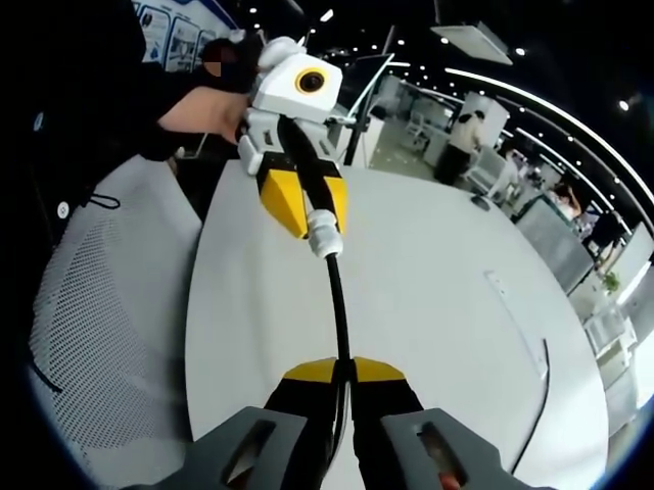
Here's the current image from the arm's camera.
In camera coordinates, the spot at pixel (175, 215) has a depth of 10.5 inches.
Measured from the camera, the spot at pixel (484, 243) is 20.9 inches away.
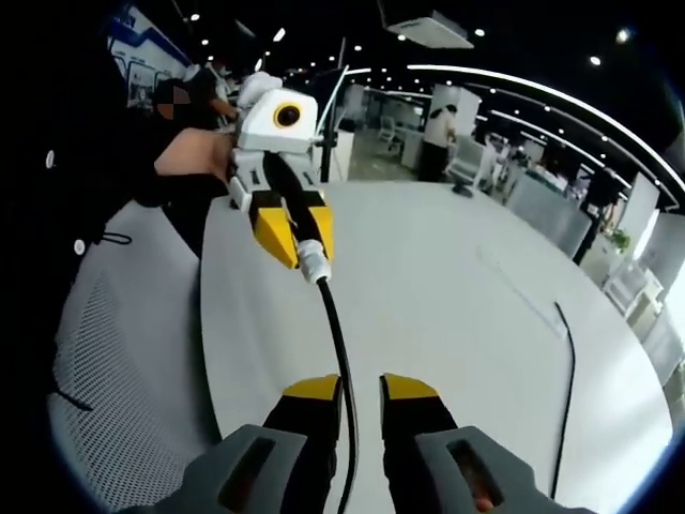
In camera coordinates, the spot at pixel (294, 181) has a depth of 7.1 inches.
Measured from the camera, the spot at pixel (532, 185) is 31.5 inches away.
